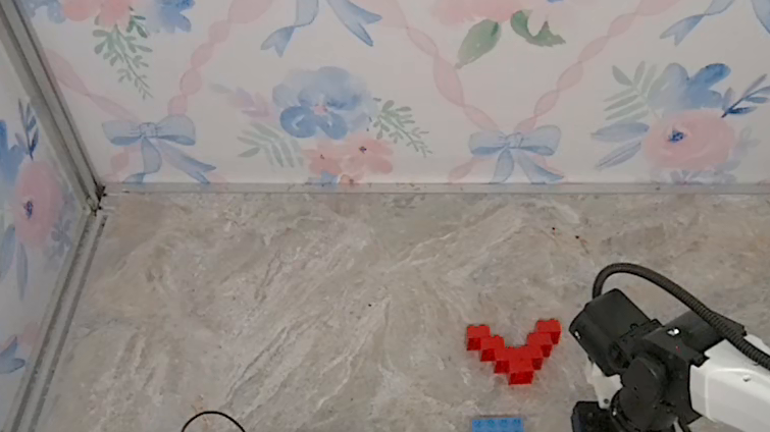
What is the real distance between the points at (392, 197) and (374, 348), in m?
0.290
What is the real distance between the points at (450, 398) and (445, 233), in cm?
28.8
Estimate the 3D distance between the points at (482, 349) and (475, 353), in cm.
2.3
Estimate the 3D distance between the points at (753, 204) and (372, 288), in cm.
62.7
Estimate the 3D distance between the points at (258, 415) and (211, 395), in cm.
7.2
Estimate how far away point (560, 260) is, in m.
1.146
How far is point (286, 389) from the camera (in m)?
1.004
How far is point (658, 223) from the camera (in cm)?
119.7
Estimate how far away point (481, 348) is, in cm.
101.3
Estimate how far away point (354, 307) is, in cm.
109.1
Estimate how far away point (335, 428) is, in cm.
97.0
